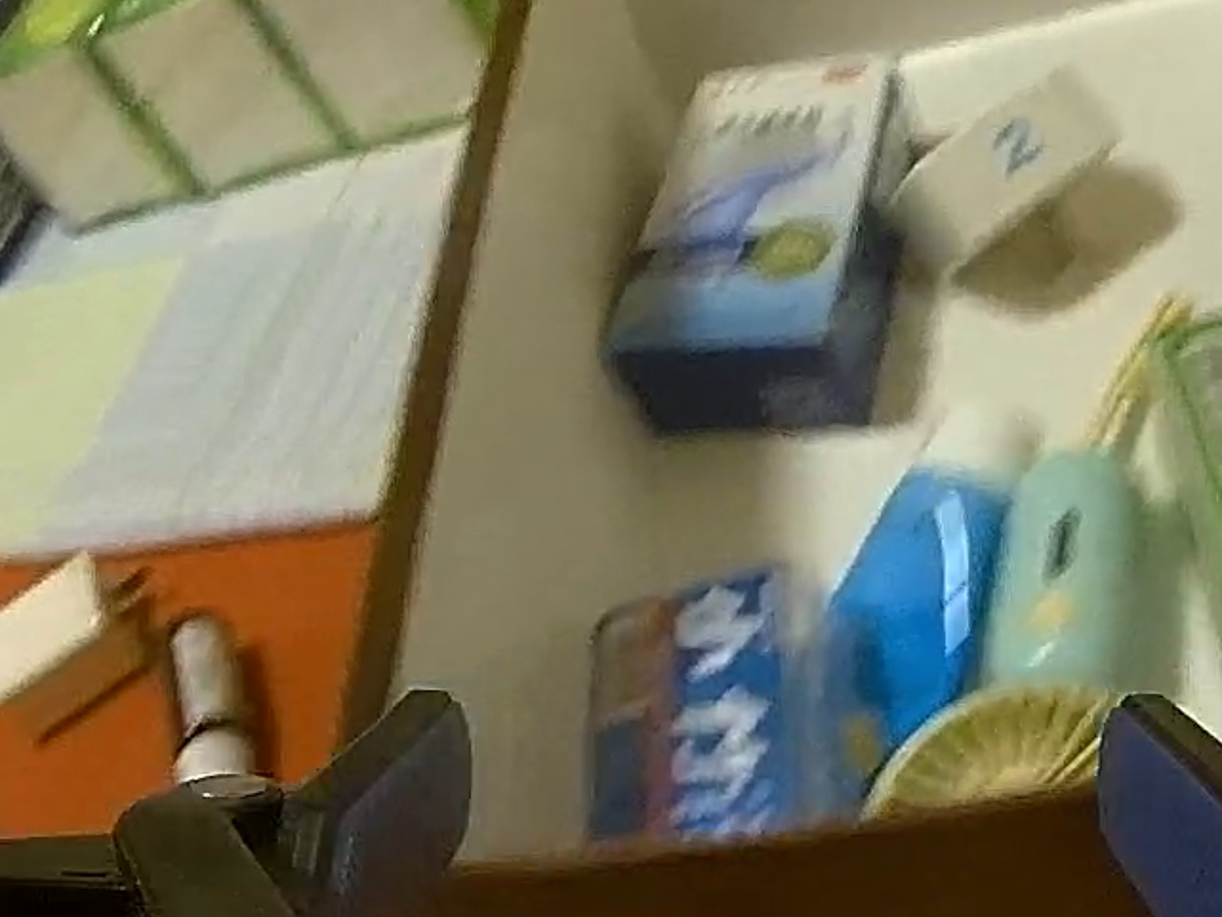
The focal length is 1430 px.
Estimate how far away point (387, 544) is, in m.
0.251
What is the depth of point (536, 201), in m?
0.351
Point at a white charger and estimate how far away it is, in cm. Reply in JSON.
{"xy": [48, 635], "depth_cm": 40.3}
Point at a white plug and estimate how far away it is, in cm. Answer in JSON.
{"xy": [1011, 159], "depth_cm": 37.1}
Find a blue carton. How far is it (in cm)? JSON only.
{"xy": [763, 254], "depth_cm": 38.2}
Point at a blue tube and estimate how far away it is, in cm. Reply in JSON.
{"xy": [925, 569], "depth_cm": 32.1}
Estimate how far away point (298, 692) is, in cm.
38.9
